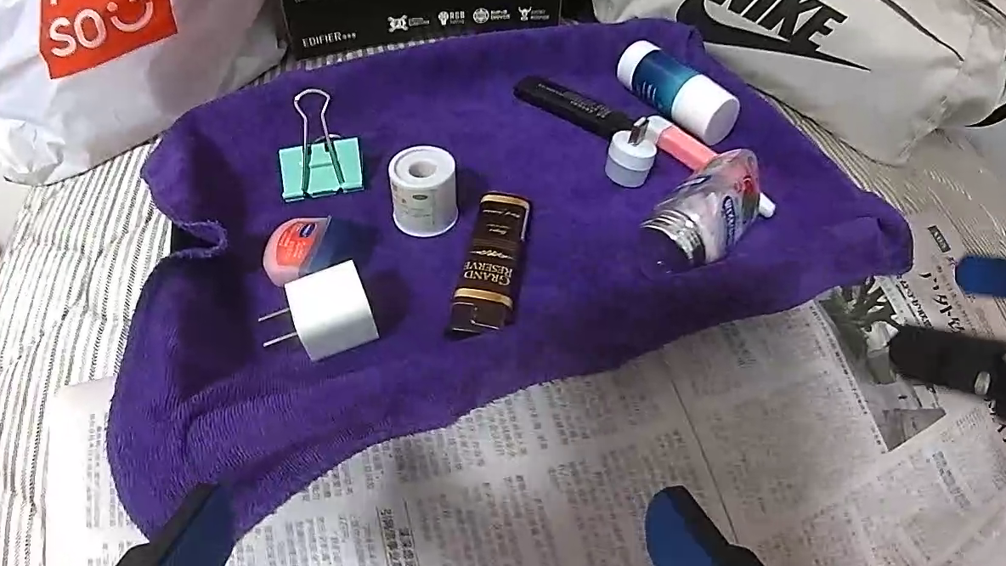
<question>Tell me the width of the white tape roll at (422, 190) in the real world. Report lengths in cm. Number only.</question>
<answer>3</answer>
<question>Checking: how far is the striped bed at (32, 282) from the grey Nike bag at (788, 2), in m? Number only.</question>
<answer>0.53</answer>
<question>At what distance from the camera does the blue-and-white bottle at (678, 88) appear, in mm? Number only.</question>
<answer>254</answer>
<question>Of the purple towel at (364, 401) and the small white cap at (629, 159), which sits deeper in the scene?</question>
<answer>small white cap</answer>
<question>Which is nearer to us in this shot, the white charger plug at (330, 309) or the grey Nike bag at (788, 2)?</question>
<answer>white charger plug</answer>
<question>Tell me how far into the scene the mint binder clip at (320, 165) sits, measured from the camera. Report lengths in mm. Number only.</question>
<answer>246</answer>
